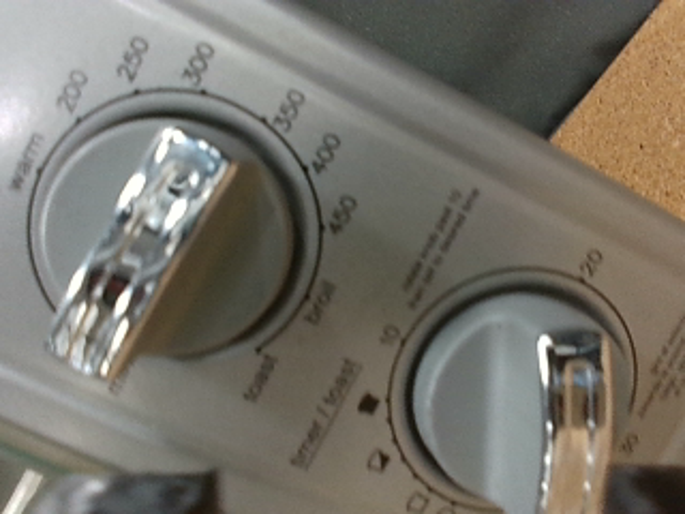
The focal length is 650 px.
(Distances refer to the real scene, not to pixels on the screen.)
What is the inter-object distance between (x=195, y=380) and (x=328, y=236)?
1.21 inches

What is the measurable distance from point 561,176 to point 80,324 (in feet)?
0.242

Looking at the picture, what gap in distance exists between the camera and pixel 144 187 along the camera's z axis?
80 mm

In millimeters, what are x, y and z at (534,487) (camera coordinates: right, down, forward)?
(26, 34, 97)

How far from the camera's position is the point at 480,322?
104 millimetres

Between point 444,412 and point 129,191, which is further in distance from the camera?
point 444,412

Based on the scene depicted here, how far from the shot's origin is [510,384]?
3.98 inches

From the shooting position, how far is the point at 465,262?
0.105m

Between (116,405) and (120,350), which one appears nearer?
(120,350)

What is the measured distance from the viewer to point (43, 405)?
103mm

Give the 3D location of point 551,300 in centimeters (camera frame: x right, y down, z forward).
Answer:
(3.2, 0.7, 10.7)

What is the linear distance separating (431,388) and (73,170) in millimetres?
62

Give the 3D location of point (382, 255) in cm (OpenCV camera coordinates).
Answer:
(0.4, 0.0, 10.3)

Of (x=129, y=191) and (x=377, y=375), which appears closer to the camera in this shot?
(x=129, y=191)

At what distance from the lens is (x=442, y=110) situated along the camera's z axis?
100 millimetres

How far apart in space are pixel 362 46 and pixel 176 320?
0.049m

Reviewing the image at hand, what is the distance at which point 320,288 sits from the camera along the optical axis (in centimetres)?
10.2

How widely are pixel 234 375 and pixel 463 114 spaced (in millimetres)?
54

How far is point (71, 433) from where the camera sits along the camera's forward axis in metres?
0.104

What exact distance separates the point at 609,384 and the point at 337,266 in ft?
0.142

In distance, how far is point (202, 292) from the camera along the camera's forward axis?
0.093 meters
